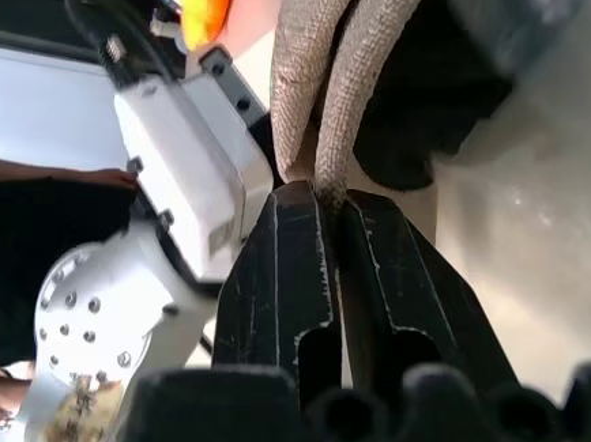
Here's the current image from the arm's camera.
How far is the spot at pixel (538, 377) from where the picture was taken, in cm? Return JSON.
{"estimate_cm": 20.1}
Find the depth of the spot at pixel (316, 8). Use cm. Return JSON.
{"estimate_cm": 8.8}
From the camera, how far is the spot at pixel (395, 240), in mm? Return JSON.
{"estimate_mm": 76}
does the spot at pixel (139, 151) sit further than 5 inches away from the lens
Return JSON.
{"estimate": true}
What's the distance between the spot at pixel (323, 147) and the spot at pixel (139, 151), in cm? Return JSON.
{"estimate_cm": 8.2}
